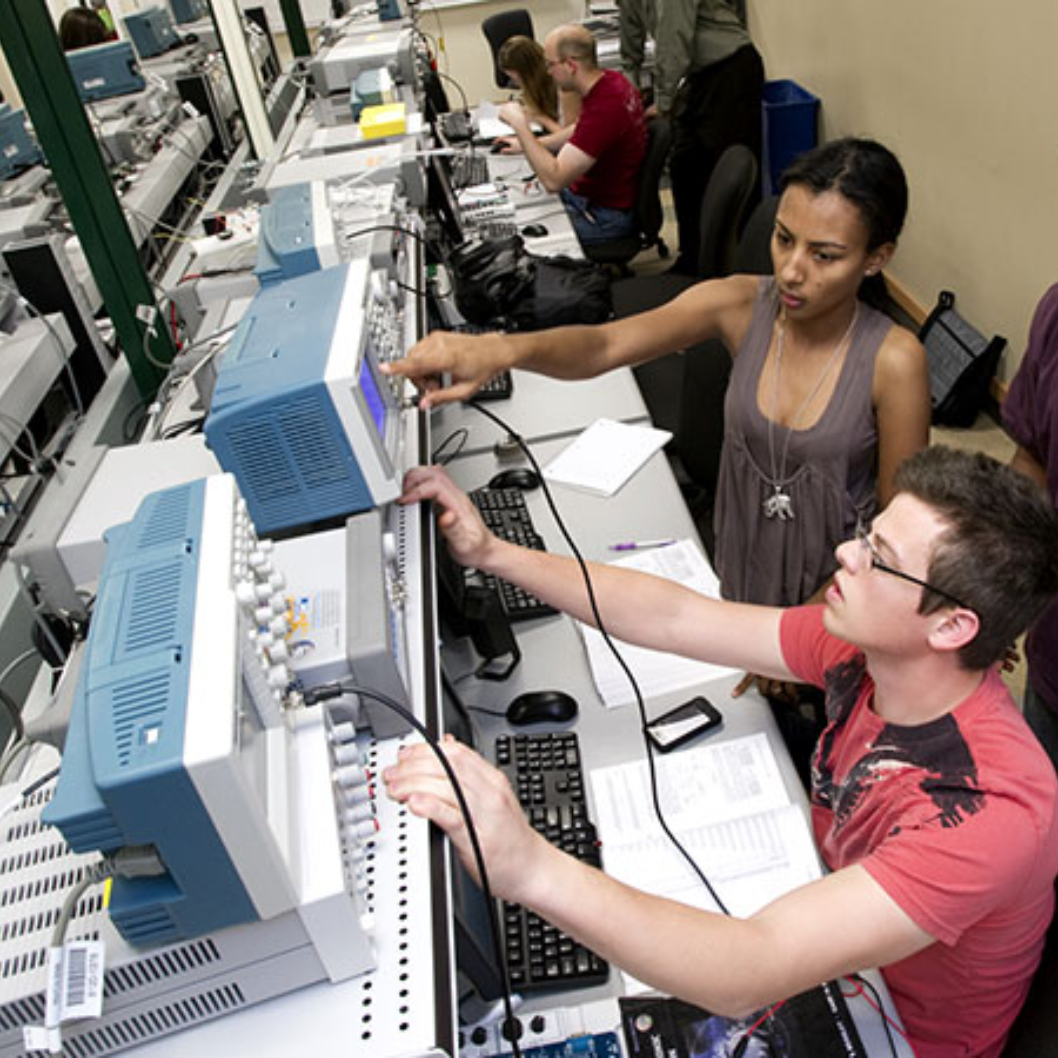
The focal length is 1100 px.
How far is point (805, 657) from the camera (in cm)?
133.8
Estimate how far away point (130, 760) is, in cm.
80.8
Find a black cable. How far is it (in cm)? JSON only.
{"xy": [614, 652], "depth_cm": 153.7}
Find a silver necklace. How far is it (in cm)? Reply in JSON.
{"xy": [781, 457], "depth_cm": 155.9}
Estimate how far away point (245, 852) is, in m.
0.841
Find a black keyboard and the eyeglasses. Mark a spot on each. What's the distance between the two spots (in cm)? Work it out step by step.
Black keyboard: at (570, 835), depth: about 134.6 cm
Eyeglasses: at (899, 572), depth: about 111.5 cm
Gap across the image: about 46.4 cm
Depth gap = 134.6 - 111.5 = 23.1 cm
Straight-line distance = sqrt(gap across the image^2 + depth gap^2) = sqrt(46.4^2 + 23.1^2) = 51.8 cm
